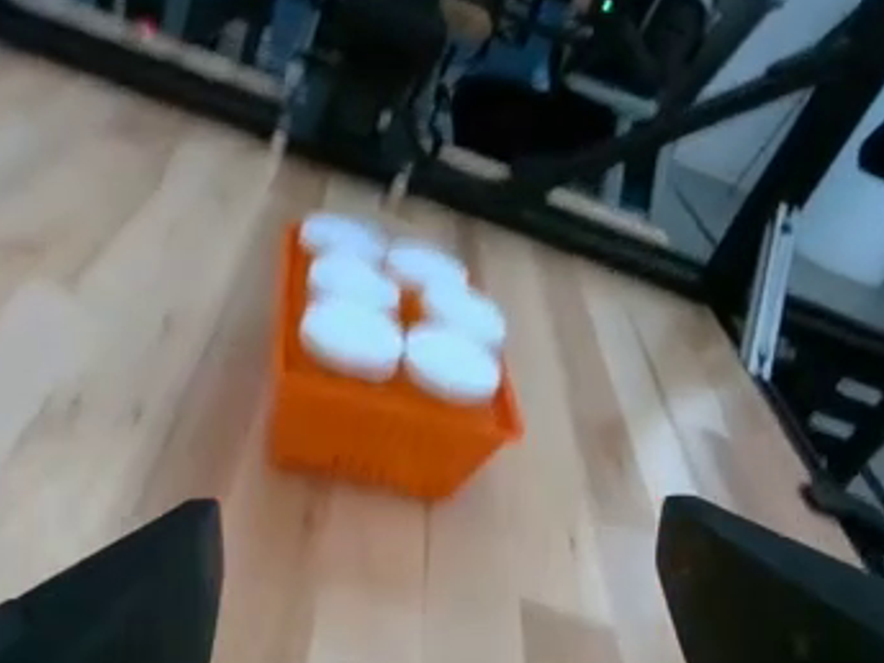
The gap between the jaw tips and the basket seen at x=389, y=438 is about 24.8 cm.
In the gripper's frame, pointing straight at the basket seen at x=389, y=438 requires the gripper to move down.
